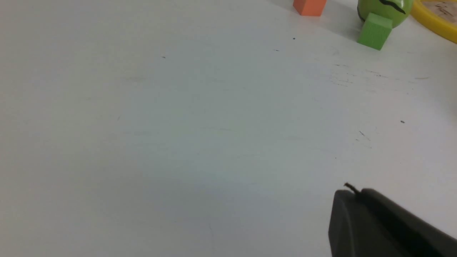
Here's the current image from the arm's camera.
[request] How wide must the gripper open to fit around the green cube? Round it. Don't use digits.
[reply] four centimetres
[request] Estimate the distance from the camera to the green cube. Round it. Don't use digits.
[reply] forty-six centimetres
